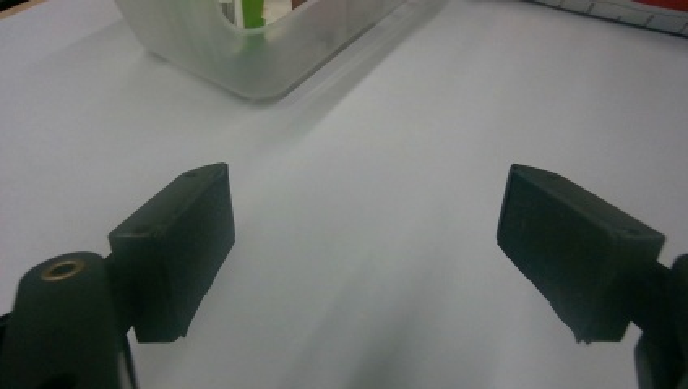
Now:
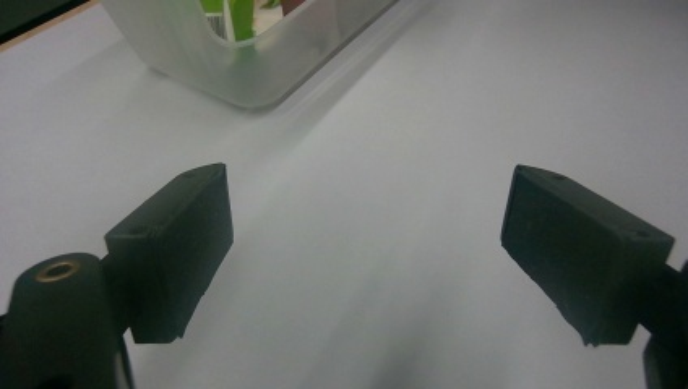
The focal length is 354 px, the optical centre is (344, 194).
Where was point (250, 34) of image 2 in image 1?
[260, 23]
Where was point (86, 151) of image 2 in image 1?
[79, 133]
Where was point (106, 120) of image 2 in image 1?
[101, 103]
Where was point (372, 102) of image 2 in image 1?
[378, 101]
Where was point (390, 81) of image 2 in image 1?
[396, 81]
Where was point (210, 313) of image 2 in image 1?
[207, 307]
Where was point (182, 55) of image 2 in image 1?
[186, 40]
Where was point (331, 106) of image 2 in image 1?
[337, 102]
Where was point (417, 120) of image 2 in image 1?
[423, 122]
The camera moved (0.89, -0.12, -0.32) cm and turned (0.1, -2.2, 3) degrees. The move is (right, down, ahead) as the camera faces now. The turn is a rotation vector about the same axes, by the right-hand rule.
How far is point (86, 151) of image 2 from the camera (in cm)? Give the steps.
Match in image 1: (79, 133)
Lens distortion: small
Corrected for the turn = (79, 133) rotated by (-0.1, 2.2, -3) degrees = (97, 149)
Shift in x = 97 - 86 = 11 px
Pixels from centre = 97 - 344 = -247 px
Depth = (focal length · move right - pixels from centre · move ahead) / shift = (354 · 0.89 - (-247) · (-0.32)) / 11 = (315.06 - 79.04) / 11 = 236.02 / 11 = 21.5 cm
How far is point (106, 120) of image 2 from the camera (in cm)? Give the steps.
Match in image 1: (101, 103)
Lens distortion: small
Corrected for the turn = (101, 103) rotated by (-0.1, 2.2, -3) degrees = (116, 118)
Shift in x = 116 - 106 = 10 px
Pixels from centre = 116 - 344 = -228 px
Depth = (focal length · move right - pixels from centre · move ahead) / shift = (354 · 0.89 - (-228) · (-0.32)) / 10 = (315.06 - 72.96) / 10 = 242.1 / 10 = 24.2 cm
